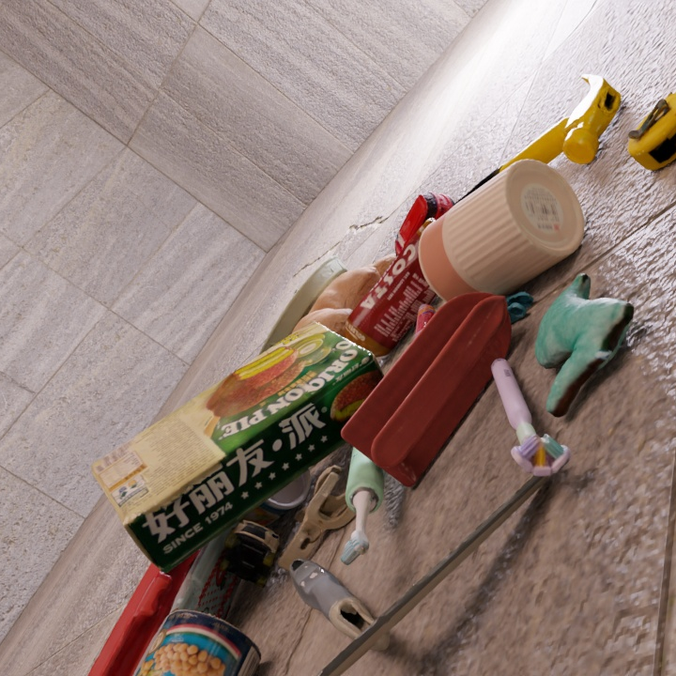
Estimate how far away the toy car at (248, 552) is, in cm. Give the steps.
Edges: (260, 524), (241, 579)
Actual span parallel to the image plane ≈ 4.8 cm
Span in pixels = sqrt((260 - 241)^2 + (579 - 524)^2) = 58 px
Focal length ≈ 860 px
Distance from the camera = focal length * actual span / span in pixels = 860 * 4.8 / 58 = 71.2 cm
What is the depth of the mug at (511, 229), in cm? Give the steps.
Edges: (430, 288), (573, 188)
Actual span parallel to the image plane ≈ 13.5 cm
Span in pixels = sqrt((573 - 430)^2 + (288 - 188)^2) = 174 px
Distance from the camera = focal length * actual span / span in pixels = 860 * 13.5 / 174 = 66.7 cm
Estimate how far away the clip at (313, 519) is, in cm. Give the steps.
Edges: (336, 465), (285, 569)
Actual span parallel to the image plane ≈ 9.2 cm
Span in pixels = sqrt((336 - 285)^2 + (569 - 465)^2) = 116 px
Distance from the camera = focal length * actual span / span in pixels = 860 * 9.2 / 116 = 68.2 cm
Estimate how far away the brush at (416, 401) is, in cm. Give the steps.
Edges: (505, 296), (374, 464)
Actual span parallel to the image plane ≈ 14.8 cm
Span in pixels = sqrt((505 - 374)^2 + (464 - 296)^2) = 213 px
Distance from the camera = focal length * actual span / span in pixels = 860 * 14.8 / 213 = 59.8 cm
